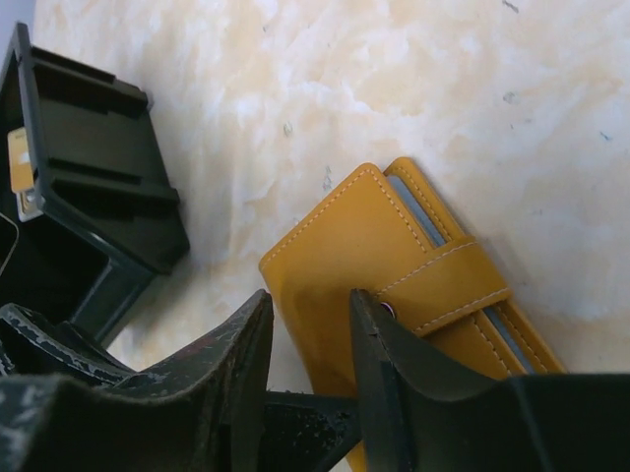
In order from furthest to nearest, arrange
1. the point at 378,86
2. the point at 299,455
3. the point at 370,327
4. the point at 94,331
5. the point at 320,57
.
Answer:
1. the point at 94,331
2. the point at 320,57
3. the point at 378,86
4. the point at 299,455
5. the point at 370,327

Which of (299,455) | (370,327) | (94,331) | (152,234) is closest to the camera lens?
(370,327)

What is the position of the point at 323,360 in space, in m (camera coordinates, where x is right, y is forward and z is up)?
(0.003, 0.155, -0.045)

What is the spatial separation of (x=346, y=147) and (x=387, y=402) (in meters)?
0.110

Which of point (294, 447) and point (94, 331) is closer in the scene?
point (294, 447)

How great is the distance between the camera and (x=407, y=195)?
14.5 centimetres

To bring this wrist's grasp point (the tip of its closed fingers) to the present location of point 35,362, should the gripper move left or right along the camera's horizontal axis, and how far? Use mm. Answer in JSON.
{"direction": "left", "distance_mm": 86}

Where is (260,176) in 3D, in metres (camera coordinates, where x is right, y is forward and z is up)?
(-0.025, 0.200, 0.028)

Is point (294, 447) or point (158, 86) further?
point (158, 86)

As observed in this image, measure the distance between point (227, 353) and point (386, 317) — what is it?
0.149ft

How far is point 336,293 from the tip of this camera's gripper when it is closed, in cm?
0.9

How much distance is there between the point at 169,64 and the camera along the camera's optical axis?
0.268 meters

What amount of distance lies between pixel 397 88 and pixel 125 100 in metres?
0.199

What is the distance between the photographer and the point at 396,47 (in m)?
0.155

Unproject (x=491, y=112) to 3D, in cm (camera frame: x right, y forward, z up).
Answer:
(5.5, 13.0, 3.8)

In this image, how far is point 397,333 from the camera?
0.100 meters

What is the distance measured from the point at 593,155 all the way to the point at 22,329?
175 mm

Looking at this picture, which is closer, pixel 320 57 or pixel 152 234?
pixel 320 57

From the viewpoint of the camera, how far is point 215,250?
21.8 cm

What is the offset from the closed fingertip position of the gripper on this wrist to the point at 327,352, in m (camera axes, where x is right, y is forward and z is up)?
(0.004, 0.005, -0.021)

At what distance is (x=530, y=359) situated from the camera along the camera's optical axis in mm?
116

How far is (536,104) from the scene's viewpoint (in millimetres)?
121

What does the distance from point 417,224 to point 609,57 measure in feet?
0.223

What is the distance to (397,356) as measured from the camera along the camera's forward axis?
8.6 cm

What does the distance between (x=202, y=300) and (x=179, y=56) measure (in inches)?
5.89

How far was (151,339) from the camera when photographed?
10.01 inches

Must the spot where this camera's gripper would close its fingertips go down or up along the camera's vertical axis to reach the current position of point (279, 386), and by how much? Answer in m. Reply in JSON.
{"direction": "down", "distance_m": 0.043}
